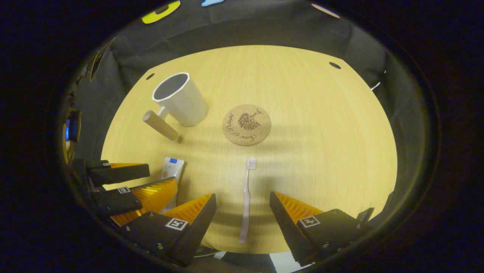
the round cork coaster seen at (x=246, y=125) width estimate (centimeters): 9.1
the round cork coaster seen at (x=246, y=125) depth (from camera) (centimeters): 22.3
